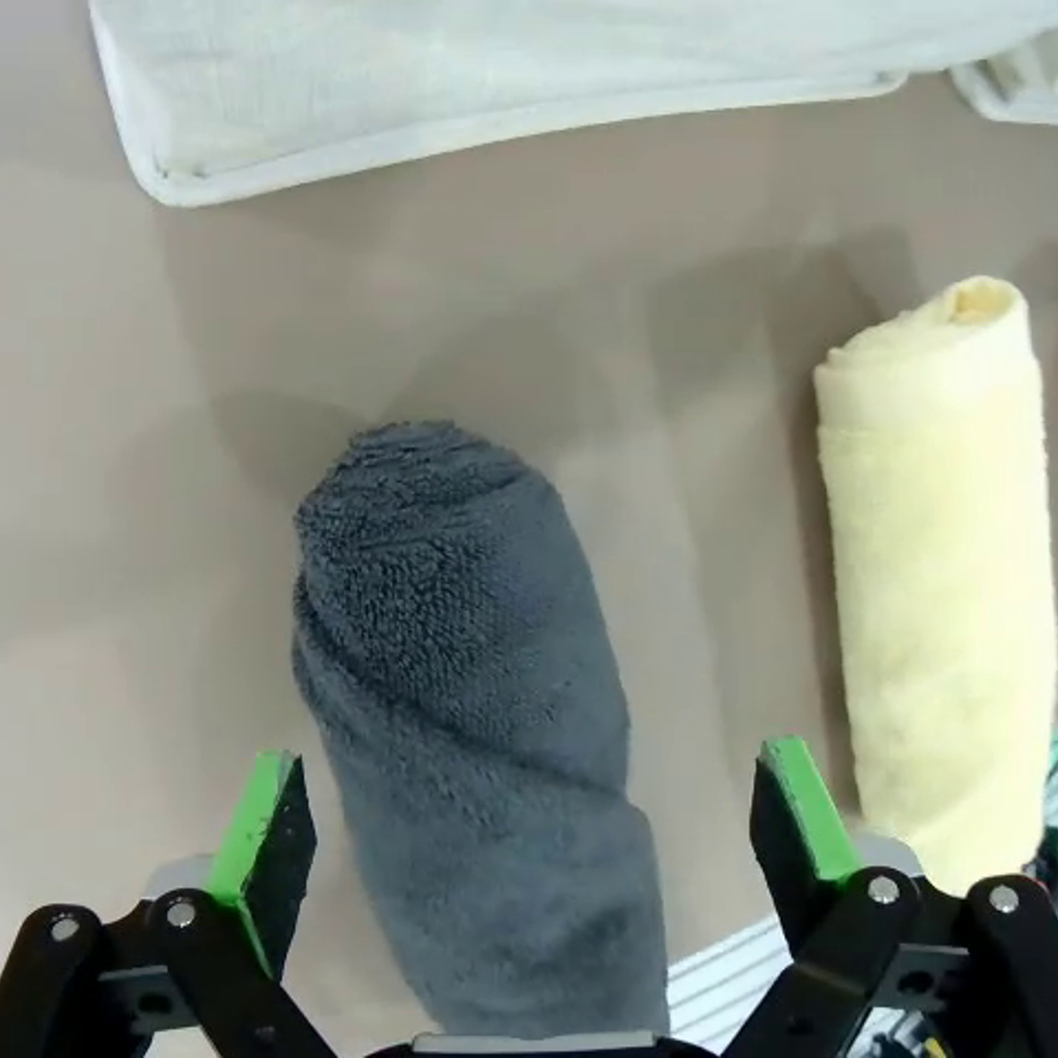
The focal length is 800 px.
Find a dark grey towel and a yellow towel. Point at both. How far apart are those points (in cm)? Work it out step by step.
Dark grey towel: at (455, 655), depth ≈ 17.0 cm
Yellow towel: at (929, 402), depth ≈ 21.5 cm
Offset in the image plane ≈ 15.2 cm
Depth offset = 21.5 - 17.0 = 4.5 cm
Total distance = √(offset in the image plane² + depth offset²) = √(15.2² + 4.5²) = 15.9 cm
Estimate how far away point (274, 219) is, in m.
0.20
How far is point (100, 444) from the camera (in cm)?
20.1
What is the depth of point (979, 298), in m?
0.23
